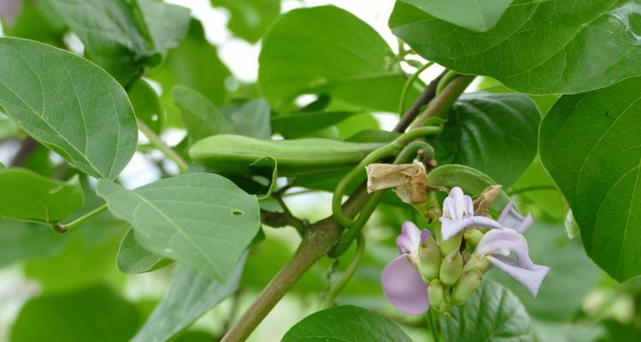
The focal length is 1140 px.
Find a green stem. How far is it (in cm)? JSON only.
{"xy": [346, 273], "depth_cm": 58.4}
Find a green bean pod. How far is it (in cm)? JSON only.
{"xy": [281, 151], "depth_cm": 57.2}
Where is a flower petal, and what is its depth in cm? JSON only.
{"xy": [521, 273], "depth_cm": 47.3}
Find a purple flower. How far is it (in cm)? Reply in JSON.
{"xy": [407, 274], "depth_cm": 50.6}
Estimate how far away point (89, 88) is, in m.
0.53
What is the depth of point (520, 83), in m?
0.53
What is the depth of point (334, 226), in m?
0.56
